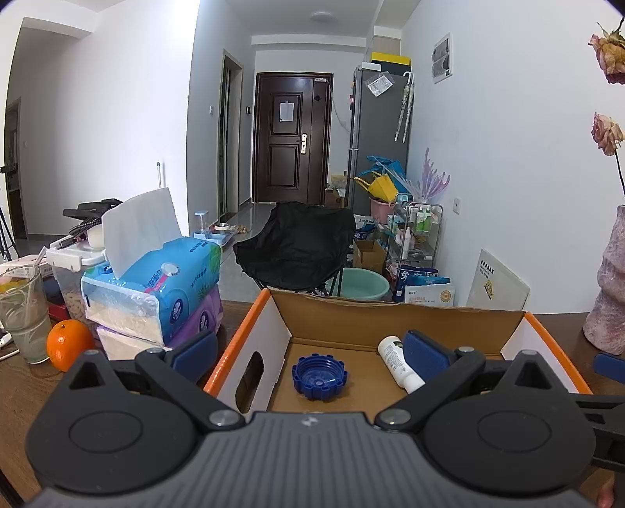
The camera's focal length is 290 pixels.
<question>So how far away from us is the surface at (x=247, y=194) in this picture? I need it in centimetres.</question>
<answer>432.4 centimetres</answer>
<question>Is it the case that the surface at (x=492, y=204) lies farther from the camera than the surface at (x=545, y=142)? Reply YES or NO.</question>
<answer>YES</answer>
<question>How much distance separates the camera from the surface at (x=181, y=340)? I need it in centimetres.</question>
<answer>24.8 centimetres</answer>
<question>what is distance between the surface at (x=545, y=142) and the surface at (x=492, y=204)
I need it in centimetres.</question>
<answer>45.6 centimetres</answer>
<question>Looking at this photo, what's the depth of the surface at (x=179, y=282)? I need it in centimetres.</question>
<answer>24.2 centimetres</answer>
